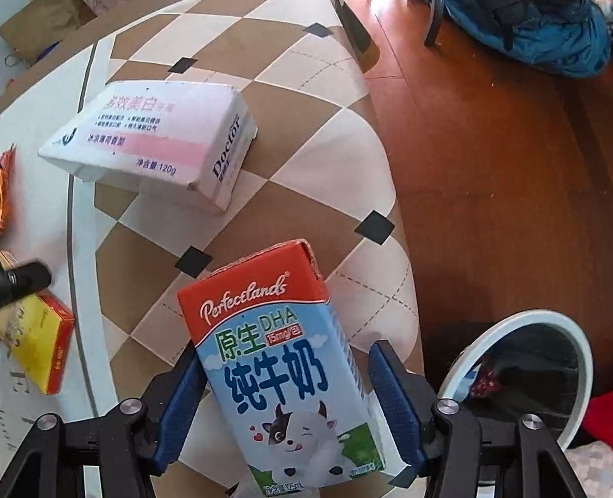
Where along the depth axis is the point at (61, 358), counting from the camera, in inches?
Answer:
5.5 inches
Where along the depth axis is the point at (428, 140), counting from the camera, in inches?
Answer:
23.1 inches
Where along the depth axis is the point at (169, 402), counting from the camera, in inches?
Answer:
2.9 inches
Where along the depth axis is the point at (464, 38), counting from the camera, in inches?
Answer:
24.0 inches
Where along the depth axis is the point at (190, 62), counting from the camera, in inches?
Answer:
6.2 inches
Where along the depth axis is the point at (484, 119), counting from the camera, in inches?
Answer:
22.9 inches
